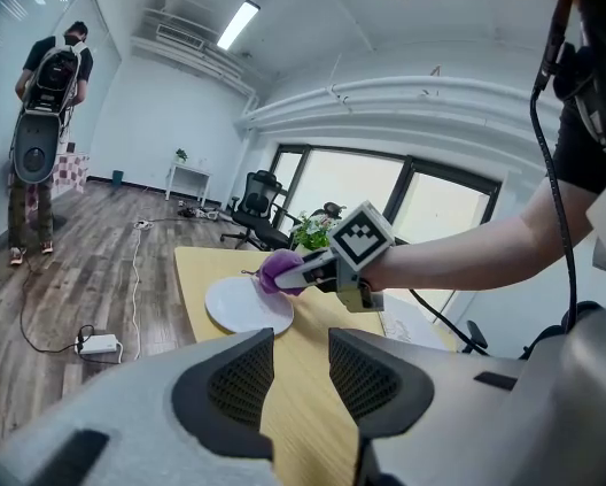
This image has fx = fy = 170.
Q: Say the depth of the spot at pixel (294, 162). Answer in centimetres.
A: 301.5 centimetres
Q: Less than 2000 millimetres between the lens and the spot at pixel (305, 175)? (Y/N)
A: N
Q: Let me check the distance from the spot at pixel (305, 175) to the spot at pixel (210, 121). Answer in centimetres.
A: 259.4 centimetres
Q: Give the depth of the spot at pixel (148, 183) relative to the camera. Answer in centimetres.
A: 289.9 centimetres
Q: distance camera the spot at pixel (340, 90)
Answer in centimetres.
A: 129.1 centimetres
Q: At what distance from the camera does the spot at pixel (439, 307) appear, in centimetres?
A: 125.9 centimetres
